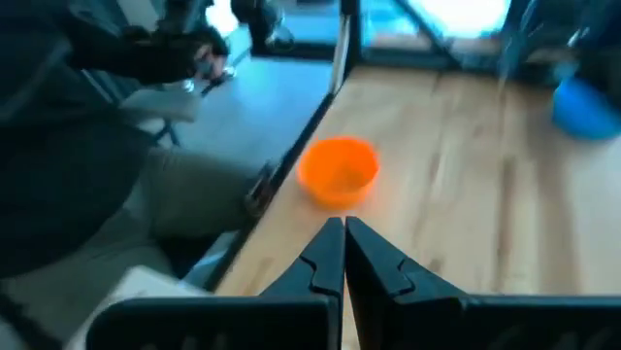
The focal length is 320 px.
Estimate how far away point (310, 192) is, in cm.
45.4
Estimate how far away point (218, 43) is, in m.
0.603
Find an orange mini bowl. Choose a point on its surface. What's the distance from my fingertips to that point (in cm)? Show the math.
Where the fingertips would meet: at (346, 230), depth ≈ 10.9 cm
Orange mini bowl: at (338, 170), depth ≈ 51.2 cm
Ahead = object depth − fingertip depth = 51.2 − 10.9 = 40.3 cm
Right of the fingertips ≈ 2.5 cm
Down from the fingertips ≈ -2.9 cm
Total distance = √(ahead² + right² + down²) = √(40.3² + 2.5² + (-2.9)²) = 40.5 cm
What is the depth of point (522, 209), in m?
0.422
